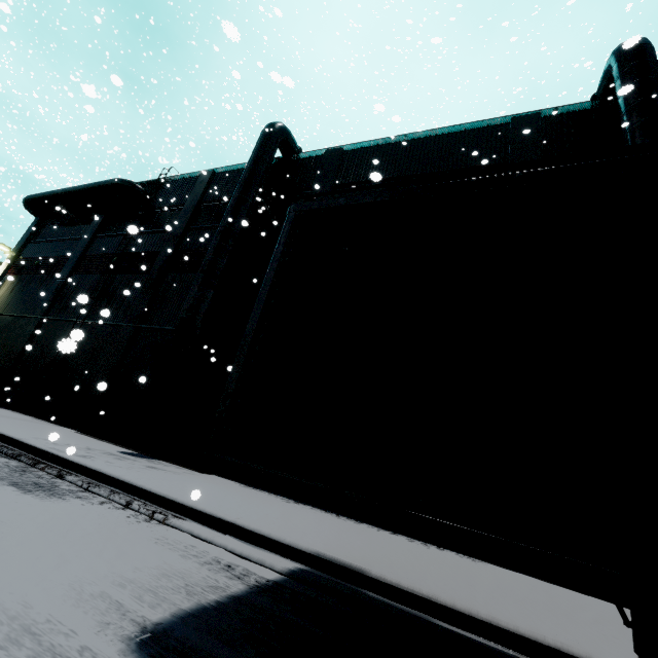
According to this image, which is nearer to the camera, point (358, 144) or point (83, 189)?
point (358, 144)

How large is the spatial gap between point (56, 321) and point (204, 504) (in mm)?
18340

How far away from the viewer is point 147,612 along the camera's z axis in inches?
105

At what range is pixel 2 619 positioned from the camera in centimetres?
217

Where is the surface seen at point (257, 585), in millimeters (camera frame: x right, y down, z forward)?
(-812, 2915, 3738)

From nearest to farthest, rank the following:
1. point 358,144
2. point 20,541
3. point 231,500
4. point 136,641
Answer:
1. point 136,641
2. point 20,541
3. point 231,500
4. point 358,144

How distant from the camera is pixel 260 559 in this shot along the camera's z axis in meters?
4.38

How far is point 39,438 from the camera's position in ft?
29.0

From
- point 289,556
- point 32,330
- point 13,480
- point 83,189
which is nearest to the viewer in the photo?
point 289,556

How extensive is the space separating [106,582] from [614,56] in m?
17.5

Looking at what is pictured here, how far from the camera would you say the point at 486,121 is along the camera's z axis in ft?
42.9

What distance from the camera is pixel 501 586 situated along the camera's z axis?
212 inches

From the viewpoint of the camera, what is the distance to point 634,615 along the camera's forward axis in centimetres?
299

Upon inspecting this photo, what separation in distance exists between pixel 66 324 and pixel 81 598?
1955 cm

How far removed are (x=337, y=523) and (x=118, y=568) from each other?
202 inches

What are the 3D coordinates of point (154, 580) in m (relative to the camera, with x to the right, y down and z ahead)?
(-1.70, 2.45, 3.20)

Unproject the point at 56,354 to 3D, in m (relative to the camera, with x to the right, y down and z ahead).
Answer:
(-13.99, 1.29, 16.86)

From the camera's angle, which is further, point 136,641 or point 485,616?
point 485,616

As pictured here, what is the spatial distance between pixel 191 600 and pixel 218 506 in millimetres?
3186

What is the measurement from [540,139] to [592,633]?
13772 millimetres

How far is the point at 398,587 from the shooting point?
406cm

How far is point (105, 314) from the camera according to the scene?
4621 mm

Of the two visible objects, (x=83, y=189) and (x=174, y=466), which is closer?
(x=174, y=466)
